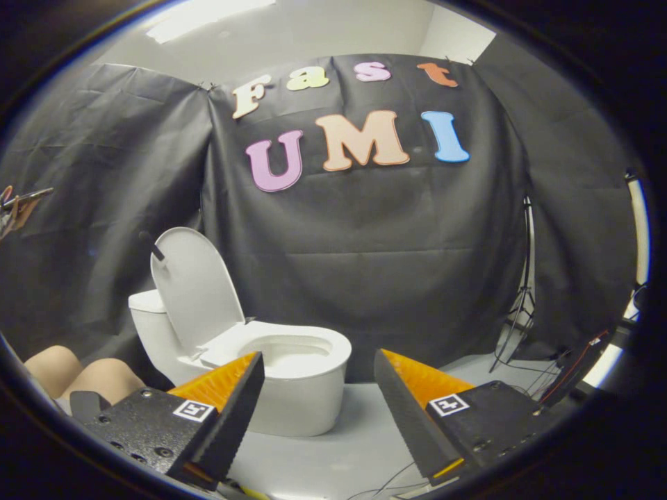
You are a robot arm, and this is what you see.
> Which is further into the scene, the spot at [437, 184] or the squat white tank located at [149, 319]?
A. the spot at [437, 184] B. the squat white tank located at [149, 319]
A
